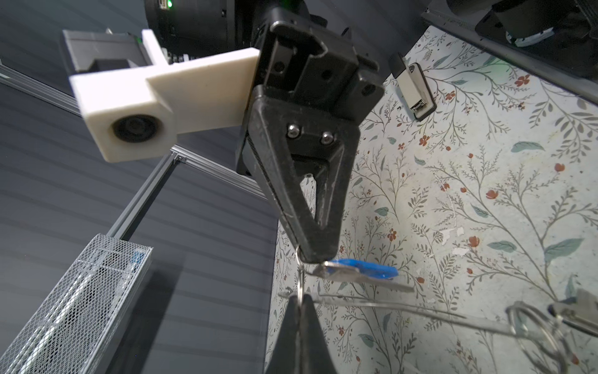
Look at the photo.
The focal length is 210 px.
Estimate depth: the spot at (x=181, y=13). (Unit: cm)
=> 14.3cm
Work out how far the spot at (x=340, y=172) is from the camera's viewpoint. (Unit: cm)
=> 12.0cm
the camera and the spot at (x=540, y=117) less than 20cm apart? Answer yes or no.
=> no
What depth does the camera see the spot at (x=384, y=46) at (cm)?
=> 55.3cm
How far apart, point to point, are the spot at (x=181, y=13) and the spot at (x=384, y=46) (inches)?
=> 22.2in
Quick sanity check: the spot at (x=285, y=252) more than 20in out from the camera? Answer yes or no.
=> yes
